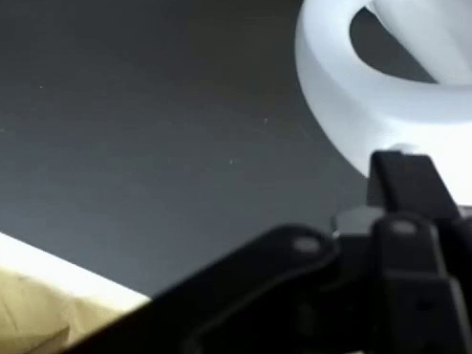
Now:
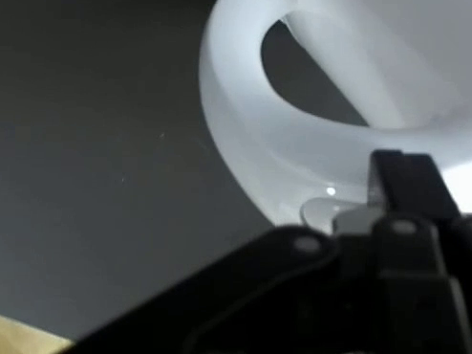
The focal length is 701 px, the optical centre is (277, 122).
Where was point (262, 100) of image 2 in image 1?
[350, 66]
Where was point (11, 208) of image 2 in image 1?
[134, 185]
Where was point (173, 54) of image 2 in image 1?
[273, 43]
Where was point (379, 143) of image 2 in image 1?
[454, 96]
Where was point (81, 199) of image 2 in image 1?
[194, 179]
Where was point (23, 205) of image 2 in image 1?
[144, 183]
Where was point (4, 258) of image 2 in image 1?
[128, 232]
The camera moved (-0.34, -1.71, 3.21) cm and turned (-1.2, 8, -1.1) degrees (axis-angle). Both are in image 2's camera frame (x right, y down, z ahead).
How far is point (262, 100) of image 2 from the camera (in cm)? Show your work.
Match in image 1: (350, 66)
Lens distortion: small
Corrected for the turn = (350, 66) rotated by (1.2, -8, 1.1) degrees = (253, 52)
Shift in y = 52 - 100 = -48 px
Pixels from centre = 52 - 122 = -70 px
Depth = (focal length * move down - pixels from centre * move ahead) / shift = (701 * (-1.71) - (-70) * 3.21) / (-48) = (-1198.71 - (-224.7)) / (-48) = -974.01 / (-48) = 20.3 cm
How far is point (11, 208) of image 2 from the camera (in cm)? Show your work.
Match in image 1: (134, 185)
Lens distortion: small
Corrected for the turn = (134, 185) rotated by (1.2, -8, 1.1) degrees = (28, 169)
Shift in y = 169 - 208 = -39 px
Pixels from centre = 169 - 122 = 47 px
Depth = (focal length * move down - pixels from centre * move ahead) / shift = (701 * (-1.71) - 47 * 3.21) / (-39) = (-1198.71 - 150.87) / (-39) = -1349.58 / (-39) = 34.6 cm
